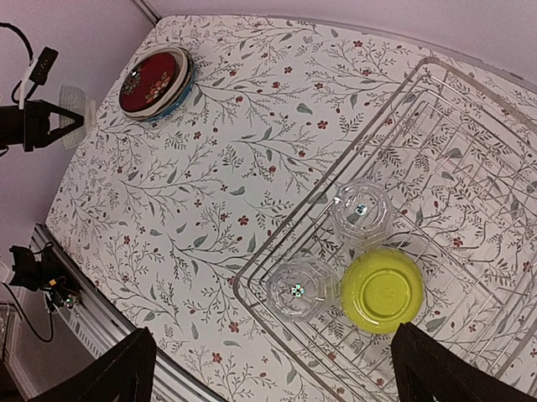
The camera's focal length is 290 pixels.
Input: To drag the dish rack at (454, 162) across to the lime-green bowl at (381, 282), does it go up or down in the image?
Output: down
Input: Looking at this photo, which direction (right or left) should the gripper shift to line up with the dish rack at (454, 162)?
Output: right
Input: The lime-green bowl at (381, 282) to the left of the fingertips?
Output: no
Input: Is the gripper's fingertip position short of the dish rack at (454, 162) after moving 20 cm forward?
Output: yes
